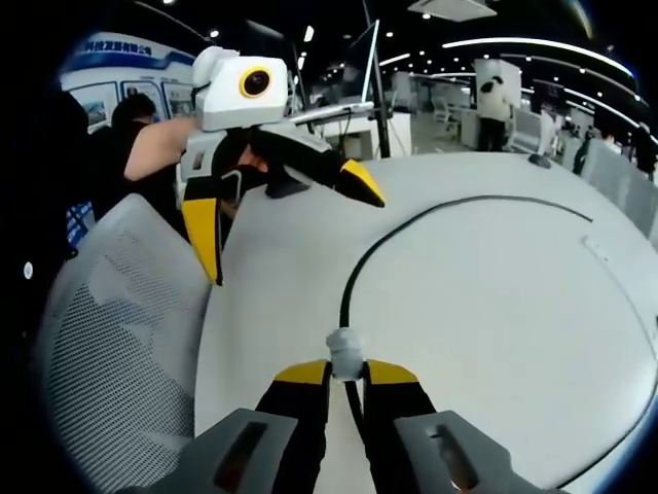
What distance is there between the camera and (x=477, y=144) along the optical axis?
8.799ft

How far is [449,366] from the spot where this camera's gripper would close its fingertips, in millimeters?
86

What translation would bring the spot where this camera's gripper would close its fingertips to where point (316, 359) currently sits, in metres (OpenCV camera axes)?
(-0.021, 0.022, 0.036)

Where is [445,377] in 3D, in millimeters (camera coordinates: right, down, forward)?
(81, 91, 131)

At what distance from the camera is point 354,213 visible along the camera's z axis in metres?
0.324

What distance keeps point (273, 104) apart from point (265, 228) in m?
0.213

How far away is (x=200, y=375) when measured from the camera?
0.153m

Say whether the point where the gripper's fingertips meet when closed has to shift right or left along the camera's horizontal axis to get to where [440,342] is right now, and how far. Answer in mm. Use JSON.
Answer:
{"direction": "right", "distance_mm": 80}

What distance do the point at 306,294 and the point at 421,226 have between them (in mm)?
172

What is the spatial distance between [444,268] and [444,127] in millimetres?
4704

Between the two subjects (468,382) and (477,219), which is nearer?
(468,382)

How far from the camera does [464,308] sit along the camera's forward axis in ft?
0.565

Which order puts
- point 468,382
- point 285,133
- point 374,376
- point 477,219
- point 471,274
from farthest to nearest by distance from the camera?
point 477,219 > point 471,274 > point 285,133 > point 468,382 > point 374,376

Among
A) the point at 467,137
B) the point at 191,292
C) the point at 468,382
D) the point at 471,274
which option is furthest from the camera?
the point at 467,137

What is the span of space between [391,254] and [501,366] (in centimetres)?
16.7

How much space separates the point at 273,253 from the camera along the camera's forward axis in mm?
277

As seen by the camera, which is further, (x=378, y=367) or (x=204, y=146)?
(x=204, y=146)

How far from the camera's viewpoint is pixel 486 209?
0.287m

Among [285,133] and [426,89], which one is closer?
[285,133]

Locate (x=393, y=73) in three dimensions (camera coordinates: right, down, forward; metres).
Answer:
(1.238, -4.073, 3.484)

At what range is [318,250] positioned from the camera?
10.54 inches

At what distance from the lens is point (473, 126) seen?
103.28 inches

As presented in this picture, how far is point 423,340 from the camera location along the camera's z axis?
159mm

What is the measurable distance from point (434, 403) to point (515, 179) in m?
0.526

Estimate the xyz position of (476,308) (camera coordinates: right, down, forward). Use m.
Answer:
(0.129, 0.049, 0.169)

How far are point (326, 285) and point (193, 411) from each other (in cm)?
19.6

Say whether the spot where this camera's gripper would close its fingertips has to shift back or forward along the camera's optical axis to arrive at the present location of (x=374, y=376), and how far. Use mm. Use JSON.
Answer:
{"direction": "back", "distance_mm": 37}
